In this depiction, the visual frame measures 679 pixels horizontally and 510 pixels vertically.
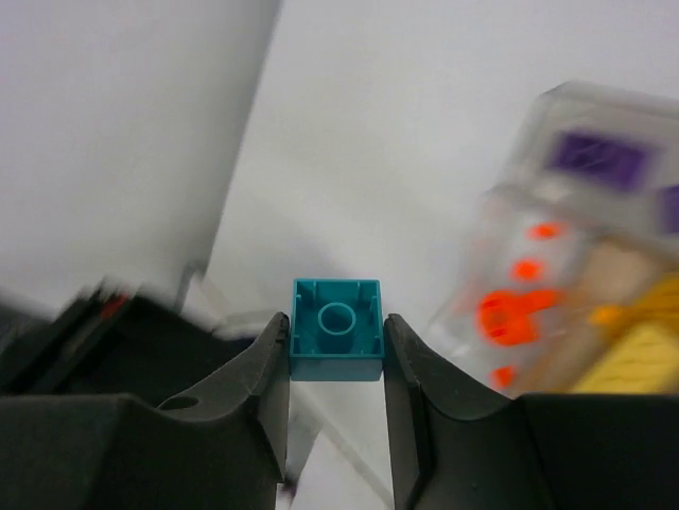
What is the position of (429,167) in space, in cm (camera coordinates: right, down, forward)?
(8.4, -9.0, 41.7)

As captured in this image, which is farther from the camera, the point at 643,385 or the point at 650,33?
the point at 650,33

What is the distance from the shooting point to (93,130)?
0.612 meters

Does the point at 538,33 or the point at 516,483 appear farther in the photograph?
the point at 538,33

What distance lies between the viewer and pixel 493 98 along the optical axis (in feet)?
1.221

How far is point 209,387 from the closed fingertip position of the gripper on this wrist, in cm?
7.0

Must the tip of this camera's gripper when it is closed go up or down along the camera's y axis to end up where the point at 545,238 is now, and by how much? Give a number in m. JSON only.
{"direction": "up", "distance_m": 0.039}

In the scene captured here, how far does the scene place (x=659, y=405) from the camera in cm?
3.4

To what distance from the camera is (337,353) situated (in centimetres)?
14.0

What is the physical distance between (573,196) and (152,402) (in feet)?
1.048

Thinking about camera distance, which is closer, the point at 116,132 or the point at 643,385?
the point at 643,385

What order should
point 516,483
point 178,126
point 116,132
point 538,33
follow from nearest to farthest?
point 516,483, point 538,33, point 116,132, point 178,126

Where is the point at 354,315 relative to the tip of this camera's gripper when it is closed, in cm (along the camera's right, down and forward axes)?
(0.6, -0.3, 0.0)

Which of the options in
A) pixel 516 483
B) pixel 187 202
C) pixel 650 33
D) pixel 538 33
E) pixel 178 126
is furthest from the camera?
pixel 187 202

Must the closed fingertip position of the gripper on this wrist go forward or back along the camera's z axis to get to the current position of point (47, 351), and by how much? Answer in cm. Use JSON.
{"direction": "forward", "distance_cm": 5.9}

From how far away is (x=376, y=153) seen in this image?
0.468 meters

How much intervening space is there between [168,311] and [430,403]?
0.711 feet

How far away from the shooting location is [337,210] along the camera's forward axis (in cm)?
50.8

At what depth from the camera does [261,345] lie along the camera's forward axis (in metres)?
0.110

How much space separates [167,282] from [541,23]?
72.2 centimetres

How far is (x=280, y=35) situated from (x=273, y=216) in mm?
269

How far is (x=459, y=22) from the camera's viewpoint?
1.315 feet

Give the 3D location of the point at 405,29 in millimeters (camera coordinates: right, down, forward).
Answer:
(66, -247, 448)

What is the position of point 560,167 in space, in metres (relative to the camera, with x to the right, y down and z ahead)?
(0.151, -0.063, 0.290)

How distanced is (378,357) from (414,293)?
0.974 feet

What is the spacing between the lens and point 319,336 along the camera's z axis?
137mm

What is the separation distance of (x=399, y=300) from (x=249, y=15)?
53.0 cm
